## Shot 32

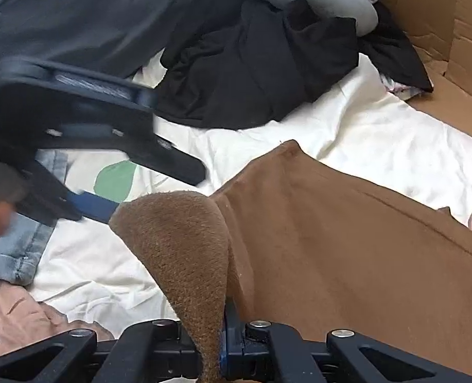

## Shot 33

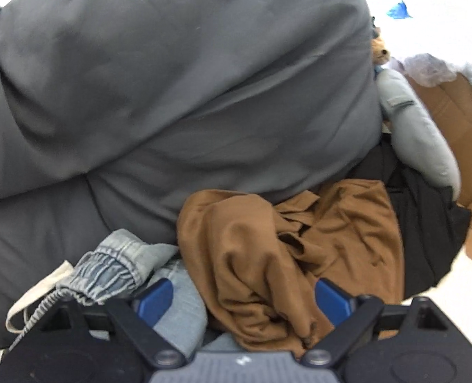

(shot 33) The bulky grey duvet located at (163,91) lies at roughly 20 cm from the camera.
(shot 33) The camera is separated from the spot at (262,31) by 21 cm.
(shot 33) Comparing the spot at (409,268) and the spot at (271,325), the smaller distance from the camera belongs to the spot at (271,325).
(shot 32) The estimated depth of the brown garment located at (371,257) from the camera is 31 cm.
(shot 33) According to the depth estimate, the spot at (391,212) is 31 cm from the camera.
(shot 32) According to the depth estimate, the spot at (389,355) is 8 cm from the camera.
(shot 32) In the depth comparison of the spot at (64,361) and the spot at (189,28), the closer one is the spot at (64,361).
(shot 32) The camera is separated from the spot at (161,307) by 30 cm.
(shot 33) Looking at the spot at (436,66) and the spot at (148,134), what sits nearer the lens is the spot at (148,134).
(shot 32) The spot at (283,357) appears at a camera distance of 8 cm.
